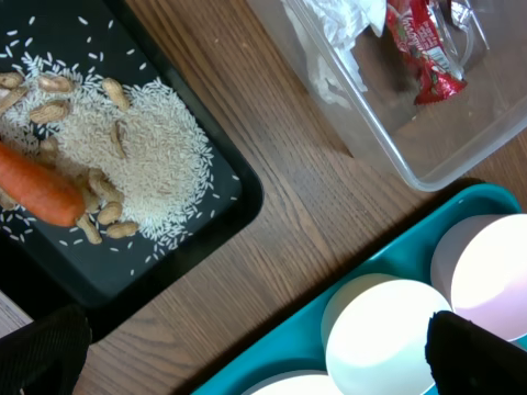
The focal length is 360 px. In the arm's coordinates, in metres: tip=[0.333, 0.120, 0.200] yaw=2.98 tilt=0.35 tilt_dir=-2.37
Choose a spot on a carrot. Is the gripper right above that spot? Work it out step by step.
Carrot: pixel (42, 191)
Where the gripper would land: (204, 197)
Offset right in the image ≈ -0.110 m
Offset up in the image ≈ 0.012 m
Image right, in the arm's axes = (cos(yaw), sin(yaw)) = (cos(2.98), sin(2.98)) = (-0.987, 0.161)
Image up, in the arm's axes = (-sin(yaw), cos(yaw)) = (-0.161, -0.987)
Move = offset right * image right + offset up * image up = -0.110 * (-0.987, 0.161) + 0.012 * (-0.161, -0.987) = (0.107, -0.030) m
Target = tip + move = (0.333, 0.120) + (0.107, -0.030) = (0.440, 0.090) m
Distance to move = sqrt(0.107^2 + (-0.030)^2) = 0.111 m
Lined up (within 0.02 m)? 0.111 >= 0.02, so no
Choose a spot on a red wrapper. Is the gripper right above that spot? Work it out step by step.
Red wrapper: pixel (413, 15)
Where the gripper would land: (204, 197)
Offset right in the image ≈ 0.152 m
Offset up in the image ≈ 0.139 m
Image right, in the arm's axes = (cos(yaw), sin(yaw)) = (cos(2.98), sin(2.98)) = (-0.987, 0.161)
Image up, in the arm's axes = (-sin(yaw), cos(yaw)) = (-0.161, -0.987)
Move = offset right * image right + offset up * image up = 0.152 * (-0.987, 0.161) + 0.139 * (-0.161, -0.987) = (-0.172, -0.113) m
Target = tip + move = (0.333, 0.120) + (-0.172, -0.113) = (0.161, 0.007) m
Distance to move = sqrt((-0.172)^2 + (-0.113)^2) = 0.206 m
Lined up (within 0.02 m)? 0.206 >= 0.02, so no
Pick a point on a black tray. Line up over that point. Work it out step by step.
Black tray: pixel (49, 274)
Where the gripper would land: (204, 197)
Offset right in the image ≈ -0.123 m
Offset up in the image ≈ -0.060 m
Image right, in the arm's axes = (cos(yaw), sin(yaw)) = (cos(2.98), sin(2.98)) = (-0.987, 0.161)
Image up, in the arm's axes = (-sin(yaw), cos(yaw)) = (-0.161, -0.987)
Move = offset right * image right + offset up * image up = -0.123 * (-0.987, 0.161) + (-0.060) * (-0.161, -0.987) = (0.131, 0.039) m
Target = tip + move = (0.333, 0.120) + (0.131, 0.039) = (0.464, 0.159) m
Distance to move = sqrt(0.131^2 + 0.039^2) = 0.137 m
Lined up already (within 0.02 m)? 0.137 >= 0.02, so no
